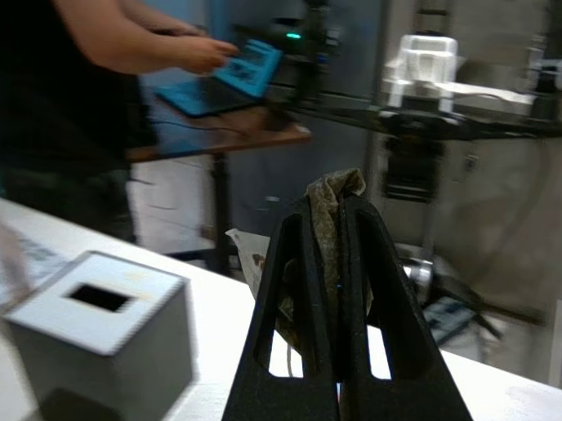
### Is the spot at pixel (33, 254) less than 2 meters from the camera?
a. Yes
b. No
a. Yes

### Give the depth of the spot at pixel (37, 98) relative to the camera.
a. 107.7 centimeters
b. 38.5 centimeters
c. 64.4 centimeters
a. 107.7 centimeters

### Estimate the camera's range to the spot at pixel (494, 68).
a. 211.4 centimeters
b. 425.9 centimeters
a. 211.4 centimeters

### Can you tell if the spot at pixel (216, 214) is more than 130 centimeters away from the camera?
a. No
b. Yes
b. Yes

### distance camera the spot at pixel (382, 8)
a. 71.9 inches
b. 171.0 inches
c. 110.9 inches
a. 71.9 inches

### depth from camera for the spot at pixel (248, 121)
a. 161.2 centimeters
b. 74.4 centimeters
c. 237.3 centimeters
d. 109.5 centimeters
a. 161.2 centimeters

